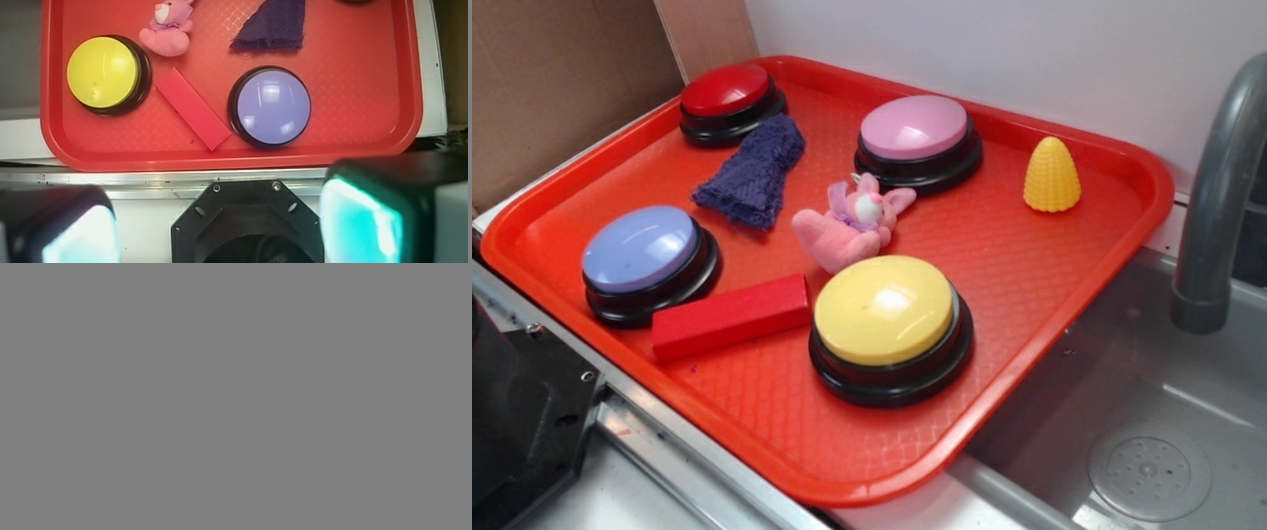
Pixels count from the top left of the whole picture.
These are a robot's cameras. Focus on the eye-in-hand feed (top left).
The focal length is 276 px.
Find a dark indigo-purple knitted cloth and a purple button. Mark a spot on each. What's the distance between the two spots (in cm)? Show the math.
Dark indigo-purple knitted cloth: pixel (274, 9), depth ≈ 28.6 cm
Purple button: pixel (270, 106), depth ≈ 26.4 cm
Gap in the image plane ≈ 10.2 cm
Depth gap = 28.6 − 26.4 = 2.2 cm
Straight-line distance = √(gap in the image plane² + depth gap²) = √(10.2² + 2.2²) = 10.4 cm
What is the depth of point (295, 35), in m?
0.284
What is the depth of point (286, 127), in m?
0.265
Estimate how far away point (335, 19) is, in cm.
30.2
